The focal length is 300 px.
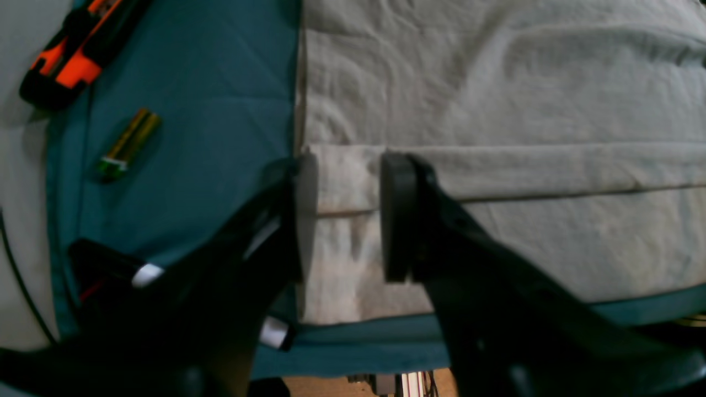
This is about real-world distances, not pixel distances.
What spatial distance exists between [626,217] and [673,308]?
0.260 feet

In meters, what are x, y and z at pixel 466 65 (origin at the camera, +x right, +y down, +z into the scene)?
(0.087, -0.109, 0.239)

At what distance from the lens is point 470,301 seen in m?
0.07

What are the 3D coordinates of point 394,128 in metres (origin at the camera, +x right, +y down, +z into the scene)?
(0.027, -0.055, 0.226)

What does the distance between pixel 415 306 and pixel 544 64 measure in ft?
0.73

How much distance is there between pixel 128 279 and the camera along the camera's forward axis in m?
0.18

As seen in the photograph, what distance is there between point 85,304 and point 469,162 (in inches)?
10.52

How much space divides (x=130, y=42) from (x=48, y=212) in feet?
0.44

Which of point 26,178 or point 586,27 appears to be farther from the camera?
point 586,27

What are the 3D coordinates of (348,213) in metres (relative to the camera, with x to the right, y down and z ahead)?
(-0.007, 0.008, 0.212)

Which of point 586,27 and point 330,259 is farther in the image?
point 586,27

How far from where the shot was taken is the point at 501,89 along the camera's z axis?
0.24 meters

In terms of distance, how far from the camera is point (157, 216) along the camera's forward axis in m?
0.20

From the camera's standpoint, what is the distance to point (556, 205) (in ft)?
0.76

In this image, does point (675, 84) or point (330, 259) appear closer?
point (330, 259)

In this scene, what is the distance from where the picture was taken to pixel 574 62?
9.80 inches

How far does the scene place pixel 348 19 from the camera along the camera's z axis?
235 mm

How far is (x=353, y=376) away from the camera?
0.20 metres

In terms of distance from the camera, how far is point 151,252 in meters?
0.20

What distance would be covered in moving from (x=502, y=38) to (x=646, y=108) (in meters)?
0.14

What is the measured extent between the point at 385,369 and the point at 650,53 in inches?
13.59
